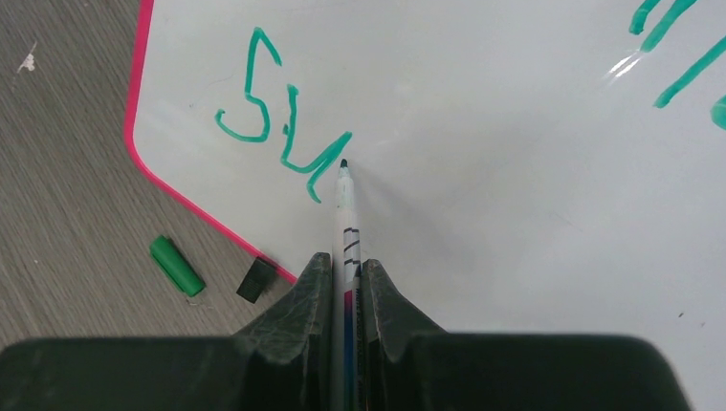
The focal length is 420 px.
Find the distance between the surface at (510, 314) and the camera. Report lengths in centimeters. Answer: I'd say 19.4 centimeters.
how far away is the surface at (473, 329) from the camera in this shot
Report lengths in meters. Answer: It's about 0.207 meters away.
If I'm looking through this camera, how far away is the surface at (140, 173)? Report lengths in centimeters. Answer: About 26.6 centimeters from the camera.
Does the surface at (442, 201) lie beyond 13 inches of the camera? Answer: No
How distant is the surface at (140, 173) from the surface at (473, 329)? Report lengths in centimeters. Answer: 22.5 centimeters or so.
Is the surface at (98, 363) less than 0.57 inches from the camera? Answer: No
